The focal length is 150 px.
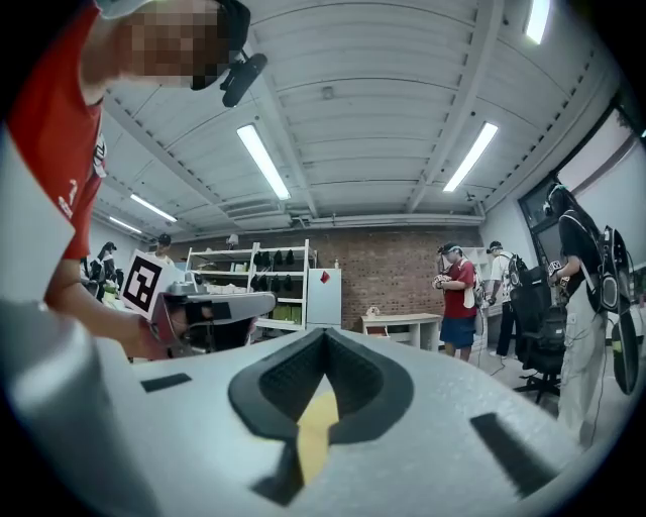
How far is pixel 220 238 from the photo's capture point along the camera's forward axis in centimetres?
376.4

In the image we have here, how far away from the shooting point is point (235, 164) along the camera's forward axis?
197.0 centimetres

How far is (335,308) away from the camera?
2.191m

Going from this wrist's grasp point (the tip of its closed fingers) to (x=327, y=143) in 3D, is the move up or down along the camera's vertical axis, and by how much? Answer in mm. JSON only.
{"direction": "up", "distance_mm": 1491}

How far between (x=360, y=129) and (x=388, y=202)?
1.701m

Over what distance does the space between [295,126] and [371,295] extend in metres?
2.881

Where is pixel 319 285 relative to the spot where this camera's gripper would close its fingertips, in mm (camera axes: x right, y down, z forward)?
(-64, 432, 2225)

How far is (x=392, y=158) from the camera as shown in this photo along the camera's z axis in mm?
1855

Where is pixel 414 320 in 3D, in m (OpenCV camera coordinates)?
(1.357, 1.000, 1.979)

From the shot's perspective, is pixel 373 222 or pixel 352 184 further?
pixel 373 222

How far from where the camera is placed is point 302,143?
5.657 feet

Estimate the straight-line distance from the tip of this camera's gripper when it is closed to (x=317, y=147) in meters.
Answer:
2.238

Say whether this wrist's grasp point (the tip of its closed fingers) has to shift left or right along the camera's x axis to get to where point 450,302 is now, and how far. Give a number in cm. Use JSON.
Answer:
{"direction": "right", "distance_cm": 146.5}

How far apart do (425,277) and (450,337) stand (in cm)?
152.7

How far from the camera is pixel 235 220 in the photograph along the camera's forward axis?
3041 millimetres

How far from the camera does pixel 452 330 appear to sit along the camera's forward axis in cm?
130.2

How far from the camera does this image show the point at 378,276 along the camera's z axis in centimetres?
280.5

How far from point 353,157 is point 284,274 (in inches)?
81.67

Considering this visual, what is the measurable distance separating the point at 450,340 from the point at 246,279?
3.562 metres

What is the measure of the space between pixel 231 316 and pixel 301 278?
2.510 metres

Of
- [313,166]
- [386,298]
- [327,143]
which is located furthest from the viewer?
[386,298]

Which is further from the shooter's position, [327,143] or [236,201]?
[236,201]

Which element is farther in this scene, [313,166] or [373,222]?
[373,222]

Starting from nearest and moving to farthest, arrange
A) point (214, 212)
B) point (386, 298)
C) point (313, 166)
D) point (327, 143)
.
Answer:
1. point (327, 143)
2. point (313, 166)
3. point (386, 298)
4. point (214, 212)

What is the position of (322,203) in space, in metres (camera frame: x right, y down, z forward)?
(-0.031, -1.049, 3.043)

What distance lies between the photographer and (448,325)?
1.375 metres

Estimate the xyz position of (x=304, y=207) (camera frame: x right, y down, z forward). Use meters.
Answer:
(-0.416, -0.988, 3.116)
